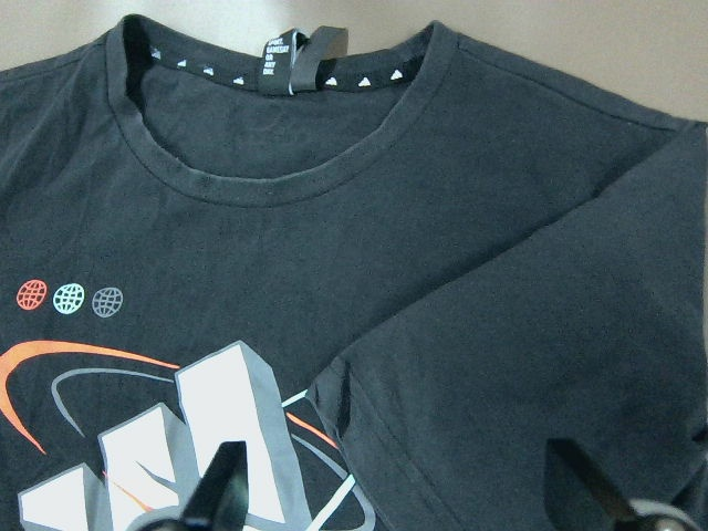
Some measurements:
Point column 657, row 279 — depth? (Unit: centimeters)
19.3 cm.
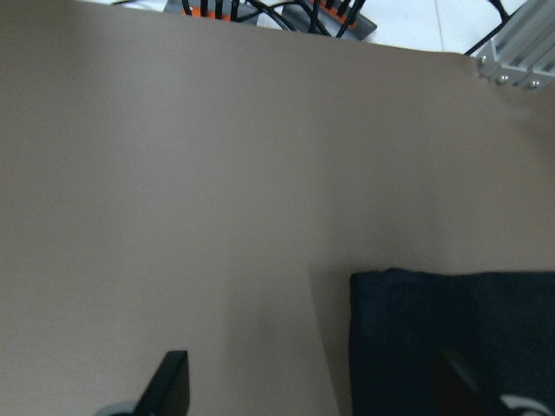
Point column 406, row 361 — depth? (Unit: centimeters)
26.3 cm.
